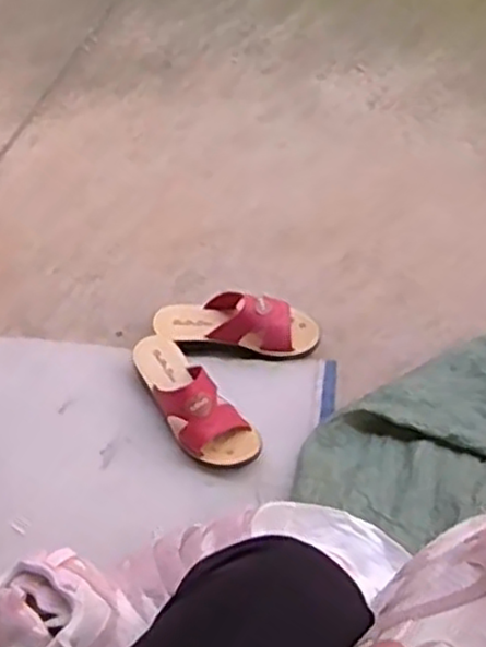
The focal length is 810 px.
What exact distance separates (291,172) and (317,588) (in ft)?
3.336

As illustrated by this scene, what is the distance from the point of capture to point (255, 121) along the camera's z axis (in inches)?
58.45

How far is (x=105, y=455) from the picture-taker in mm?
1052

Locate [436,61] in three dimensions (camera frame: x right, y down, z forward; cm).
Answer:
(36.0, -48.6, 160.1)

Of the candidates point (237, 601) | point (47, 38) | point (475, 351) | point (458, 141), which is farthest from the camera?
point (47, 38)

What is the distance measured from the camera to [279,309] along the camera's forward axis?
113.9 centimetres

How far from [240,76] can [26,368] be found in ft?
2.425

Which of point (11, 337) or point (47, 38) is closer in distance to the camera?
point (11, 337)

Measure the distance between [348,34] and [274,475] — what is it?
3.280 ft

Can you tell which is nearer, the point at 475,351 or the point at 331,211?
the point at 475,351

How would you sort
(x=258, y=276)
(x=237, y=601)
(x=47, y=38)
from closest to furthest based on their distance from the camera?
(x=237, y=601) < (x=258, y=276) < (x=47, y=38)

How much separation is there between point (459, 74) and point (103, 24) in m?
0.708

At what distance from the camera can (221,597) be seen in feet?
1.595

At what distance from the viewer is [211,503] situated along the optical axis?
100.1 centimetres

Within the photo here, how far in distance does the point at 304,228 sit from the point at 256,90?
363 millimetres

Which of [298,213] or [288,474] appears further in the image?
[298,213]

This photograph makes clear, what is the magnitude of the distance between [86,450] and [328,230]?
0.531 m

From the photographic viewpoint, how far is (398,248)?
128.9cm

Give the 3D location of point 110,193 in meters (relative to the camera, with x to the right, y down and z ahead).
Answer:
(-0.223, -0.216, 1.377)

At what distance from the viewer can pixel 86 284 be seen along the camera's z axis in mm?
1241

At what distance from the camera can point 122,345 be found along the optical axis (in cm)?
116.1

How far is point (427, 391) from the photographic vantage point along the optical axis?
3.591ft

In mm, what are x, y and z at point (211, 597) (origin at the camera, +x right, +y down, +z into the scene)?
(-20, 170, 489)
